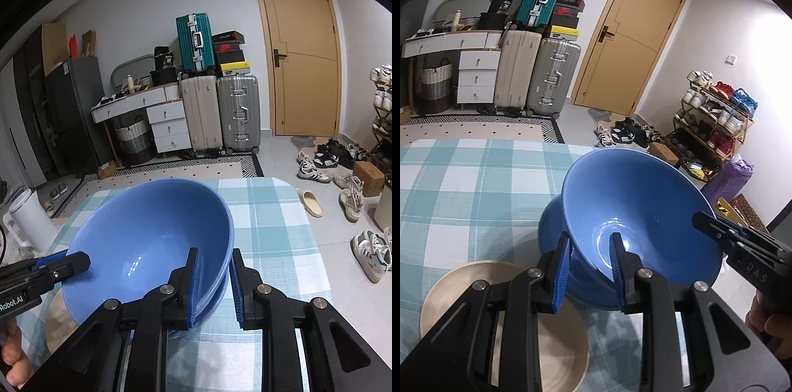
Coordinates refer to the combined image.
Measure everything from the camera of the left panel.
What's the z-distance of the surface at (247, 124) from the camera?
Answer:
around 168.7cm
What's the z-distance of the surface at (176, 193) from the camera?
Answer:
around 20.1cm
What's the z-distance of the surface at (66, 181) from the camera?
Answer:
around 231.9cm
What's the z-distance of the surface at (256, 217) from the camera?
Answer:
around 42.2cm
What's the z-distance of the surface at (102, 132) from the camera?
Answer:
around 207.5cm
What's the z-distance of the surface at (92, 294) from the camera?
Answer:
around 15.6cm
